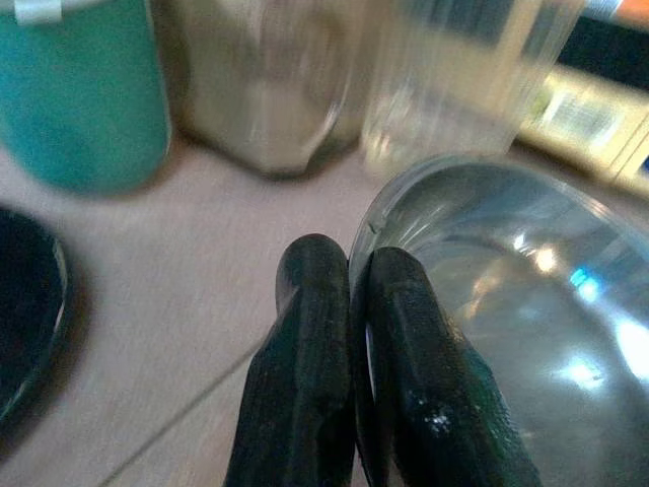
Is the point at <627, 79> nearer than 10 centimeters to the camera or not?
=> no
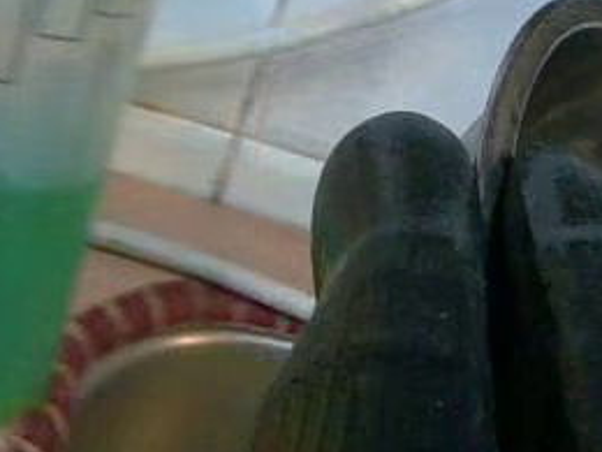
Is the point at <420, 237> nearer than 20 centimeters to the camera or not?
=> yes
